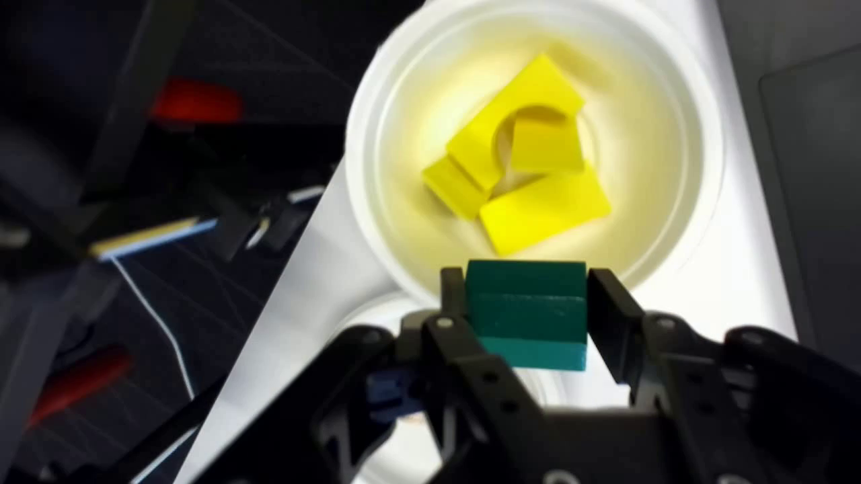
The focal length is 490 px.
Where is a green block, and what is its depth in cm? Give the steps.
Location: (527, 310)
Endpoints: (524, 368), (527, 262)
Size in pixels = √((527 − 524)² + (368 − 262)²) = 106 px
Actual size ≈ 3.7 cm
Distance from the camera = focal length × actual size ÷ size in pixels = 490 × 3.7 ÷ 106 = 17.1 cm
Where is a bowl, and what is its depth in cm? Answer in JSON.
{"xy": [366, 135], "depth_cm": 21.8}
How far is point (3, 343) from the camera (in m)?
0.161
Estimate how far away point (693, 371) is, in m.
0.099
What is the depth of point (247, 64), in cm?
107.4
